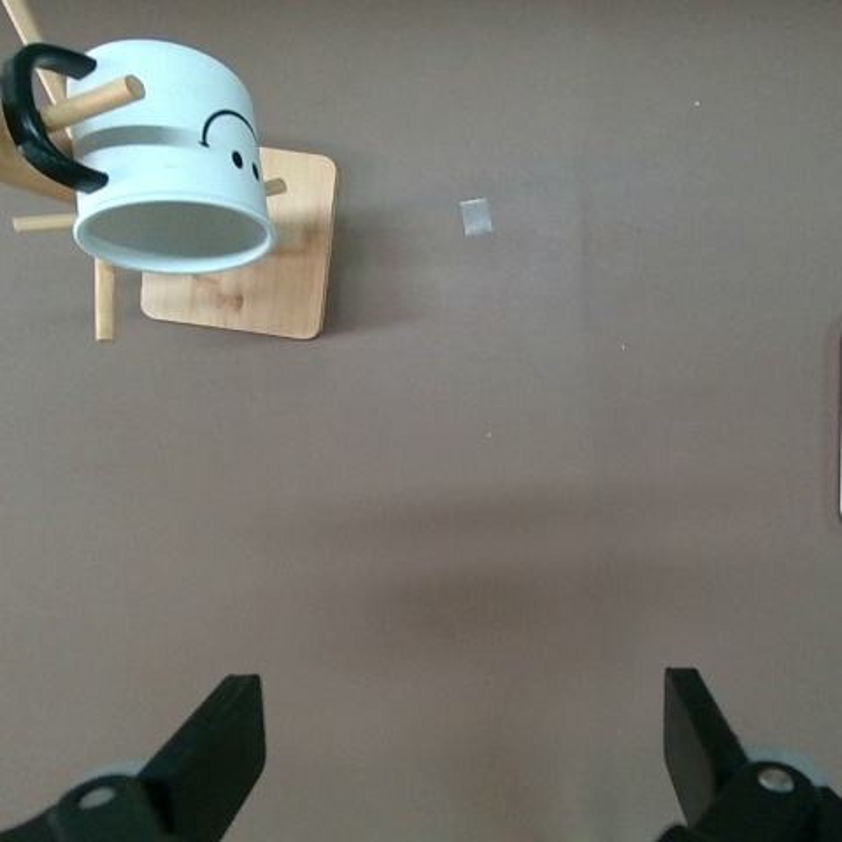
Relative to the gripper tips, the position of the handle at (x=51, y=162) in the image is higher.
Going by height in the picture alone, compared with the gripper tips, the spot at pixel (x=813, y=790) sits lower.
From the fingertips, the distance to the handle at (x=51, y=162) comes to 29 centimeters.
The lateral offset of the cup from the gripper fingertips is 15 centimeters to the left.
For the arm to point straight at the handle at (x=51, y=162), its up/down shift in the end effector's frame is 17 centimeters up.
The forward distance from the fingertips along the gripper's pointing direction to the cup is 16 centimeters.
